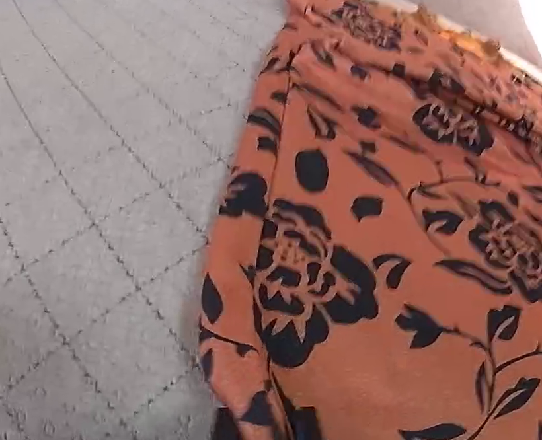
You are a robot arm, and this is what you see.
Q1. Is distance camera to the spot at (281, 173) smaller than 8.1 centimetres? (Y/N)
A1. N.

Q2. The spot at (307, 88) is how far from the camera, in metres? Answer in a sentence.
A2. The spot at (307, 88) lies at roughly 0.243 metres from the camera.

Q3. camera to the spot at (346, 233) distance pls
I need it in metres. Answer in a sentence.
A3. Seen from the camera, the spot at (346, 233) lies at a depth of 0.175 metres.

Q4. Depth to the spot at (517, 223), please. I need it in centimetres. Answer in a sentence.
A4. The depth of the spot at (517, 223) is 22.5 centimetres.

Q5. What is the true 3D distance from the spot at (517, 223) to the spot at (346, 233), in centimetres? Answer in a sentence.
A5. Taking depth into account, the spot at (517, 223) and the spot at (346, 233) are 13.4 centimetres apart.

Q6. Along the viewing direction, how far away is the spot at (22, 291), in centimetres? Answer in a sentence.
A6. From the viewpoint of this photo, the spot at (22, 291) is 13.2 centimetres away.

